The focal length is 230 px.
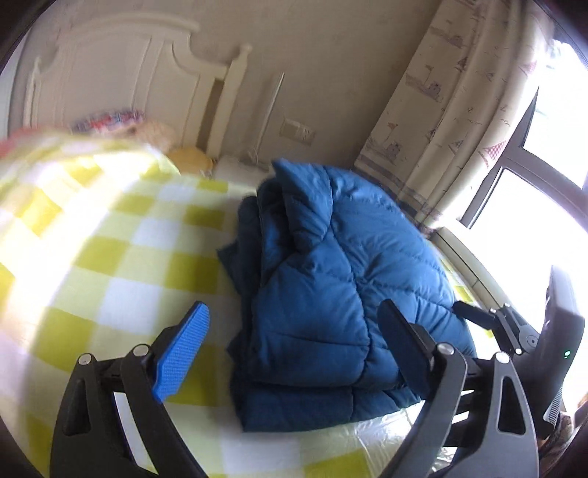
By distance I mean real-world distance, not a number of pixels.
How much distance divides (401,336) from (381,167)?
0.94 meters

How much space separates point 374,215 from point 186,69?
1039mm

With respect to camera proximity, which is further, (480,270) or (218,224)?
(480,270)

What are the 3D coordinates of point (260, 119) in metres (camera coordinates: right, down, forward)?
(-0.154, -0.585, 0.966)

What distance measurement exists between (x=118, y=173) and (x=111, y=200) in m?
0.06

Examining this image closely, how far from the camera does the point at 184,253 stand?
0.25 meters

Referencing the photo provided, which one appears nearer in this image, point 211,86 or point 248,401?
point 248,401

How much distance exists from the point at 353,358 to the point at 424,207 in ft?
2.05

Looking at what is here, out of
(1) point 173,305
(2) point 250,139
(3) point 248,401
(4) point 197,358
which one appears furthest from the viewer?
(2) point 250,139

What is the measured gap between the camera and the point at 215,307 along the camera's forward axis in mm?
208

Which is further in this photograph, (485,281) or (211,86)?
(211,86)

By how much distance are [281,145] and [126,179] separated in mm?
894

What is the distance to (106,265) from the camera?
181 mm

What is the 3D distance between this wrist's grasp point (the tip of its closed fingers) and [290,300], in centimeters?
1.5

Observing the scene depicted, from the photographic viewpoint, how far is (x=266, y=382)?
12.4 centimetres

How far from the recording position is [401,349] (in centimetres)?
8.1

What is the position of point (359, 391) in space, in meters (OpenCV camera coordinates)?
(0.051, 0.115, 0.141)

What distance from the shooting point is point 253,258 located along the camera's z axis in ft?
0.73

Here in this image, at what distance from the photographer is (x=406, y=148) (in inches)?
32.04

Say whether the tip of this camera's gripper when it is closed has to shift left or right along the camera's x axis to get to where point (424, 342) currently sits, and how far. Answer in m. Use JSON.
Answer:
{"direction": "right", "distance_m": 0.052}

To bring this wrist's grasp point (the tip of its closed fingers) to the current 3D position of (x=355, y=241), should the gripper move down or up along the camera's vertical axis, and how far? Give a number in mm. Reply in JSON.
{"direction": "up", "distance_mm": 35}

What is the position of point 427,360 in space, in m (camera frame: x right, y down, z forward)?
(0.048, 0.042, 0.062)

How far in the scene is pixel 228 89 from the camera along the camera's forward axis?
0.81 meters

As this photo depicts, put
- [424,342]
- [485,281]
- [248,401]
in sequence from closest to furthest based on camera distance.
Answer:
[424,342], [248,401], [485,281]

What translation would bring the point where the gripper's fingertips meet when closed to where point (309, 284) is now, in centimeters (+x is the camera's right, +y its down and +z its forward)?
(1.2, -0.5, 2.2)

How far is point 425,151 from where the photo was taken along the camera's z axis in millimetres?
673

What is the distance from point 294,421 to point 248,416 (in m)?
0.03
